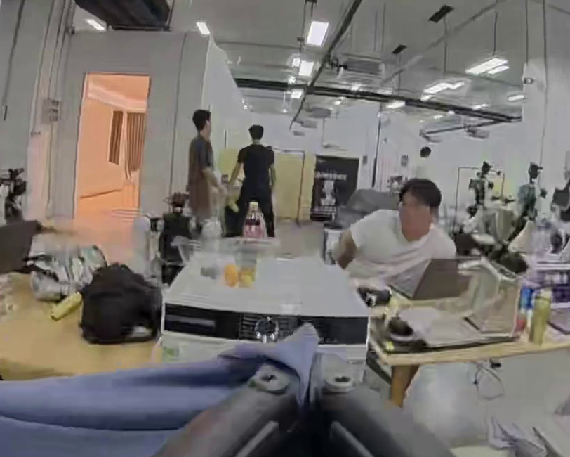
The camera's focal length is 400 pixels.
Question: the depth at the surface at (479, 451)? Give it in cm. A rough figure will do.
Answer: 87

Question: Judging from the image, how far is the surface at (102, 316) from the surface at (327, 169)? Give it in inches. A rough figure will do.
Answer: 260

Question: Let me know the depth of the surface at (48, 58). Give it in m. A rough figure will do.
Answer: 4.88

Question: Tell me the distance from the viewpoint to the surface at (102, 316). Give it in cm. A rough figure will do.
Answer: 99

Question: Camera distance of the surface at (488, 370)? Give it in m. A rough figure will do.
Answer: 2.35

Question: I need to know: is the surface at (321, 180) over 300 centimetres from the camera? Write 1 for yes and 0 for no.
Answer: 1

